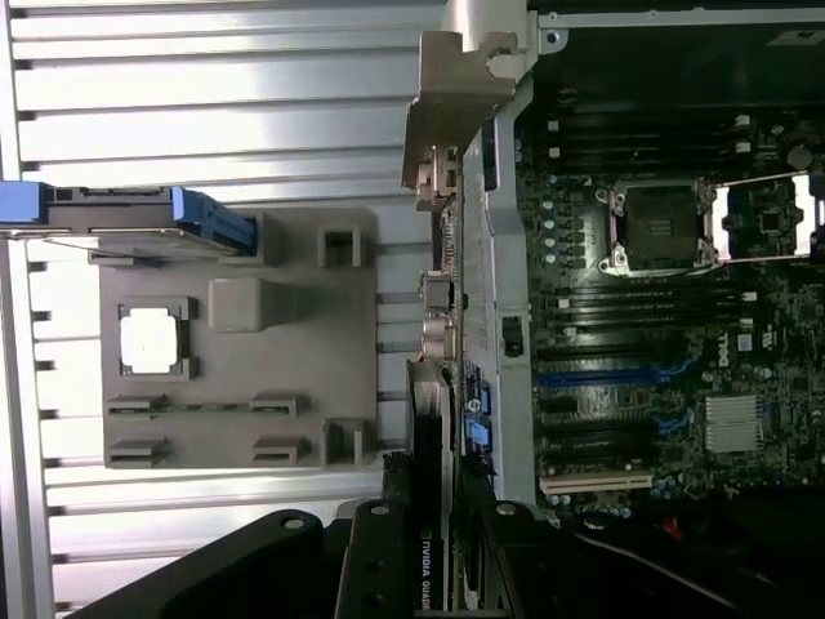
[request] Measured from the camera's view, what's the offset of the CPU socket near (663, 216) from the motherboard near (677, 284) in left/right, up/down and forward/back? Use centimeters.
[reply] 1.2 cm left; 5.4 cm up; 0.2 cm back
[request] Is the CPU socket near (663, 216) less than 20 cm in width? (yes/no)
[reply] Yes
